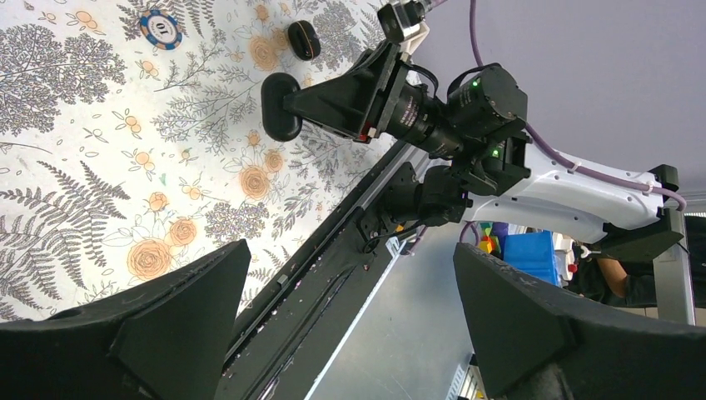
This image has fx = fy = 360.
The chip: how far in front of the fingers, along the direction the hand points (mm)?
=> The chip: 295 mm.
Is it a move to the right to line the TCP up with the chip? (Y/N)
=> N
